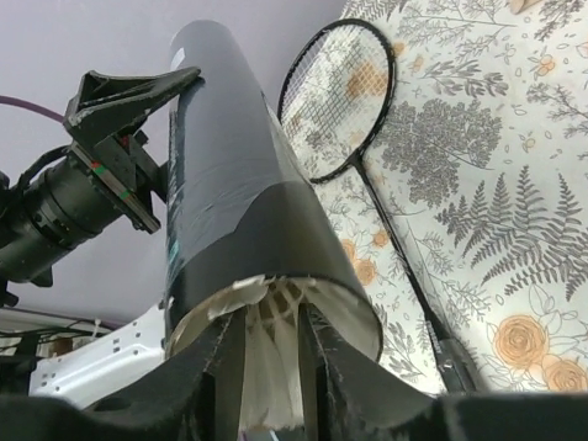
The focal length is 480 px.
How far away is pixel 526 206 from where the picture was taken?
387mm

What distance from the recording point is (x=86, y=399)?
0.494 m

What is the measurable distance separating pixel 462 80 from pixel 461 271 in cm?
18.7

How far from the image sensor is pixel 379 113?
54.3 cm

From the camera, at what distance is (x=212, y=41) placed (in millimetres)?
371

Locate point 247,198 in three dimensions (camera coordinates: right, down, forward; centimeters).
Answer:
(-1.6, -0.7, 15.9)

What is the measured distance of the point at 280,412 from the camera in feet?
0.506

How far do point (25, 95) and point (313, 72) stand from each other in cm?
37.9

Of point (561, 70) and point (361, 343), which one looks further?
point (561, 70)

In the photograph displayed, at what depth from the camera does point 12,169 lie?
644 mm

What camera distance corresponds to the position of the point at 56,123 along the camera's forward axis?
2.092ft

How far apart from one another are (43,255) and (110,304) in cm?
50.2

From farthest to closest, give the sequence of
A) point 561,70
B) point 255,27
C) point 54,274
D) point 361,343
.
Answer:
1. point 54,274
2. point 255,27
3. point 561,70
4. point 361,343

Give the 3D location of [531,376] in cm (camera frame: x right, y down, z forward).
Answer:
(17.1, 11.2, 34.4)

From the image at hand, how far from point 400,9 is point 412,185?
9.03 inches

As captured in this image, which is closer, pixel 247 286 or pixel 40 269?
pixel 247 286

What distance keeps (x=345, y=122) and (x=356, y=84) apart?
0.049m

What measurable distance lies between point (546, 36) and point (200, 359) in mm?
435

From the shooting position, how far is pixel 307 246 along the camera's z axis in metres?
0.139

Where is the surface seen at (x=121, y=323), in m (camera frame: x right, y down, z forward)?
(-0.310, 0.185, 0.842)

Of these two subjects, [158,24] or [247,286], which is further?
[158,24]

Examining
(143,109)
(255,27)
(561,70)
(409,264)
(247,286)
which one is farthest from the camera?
(255,27)

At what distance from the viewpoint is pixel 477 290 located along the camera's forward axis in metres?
0.397
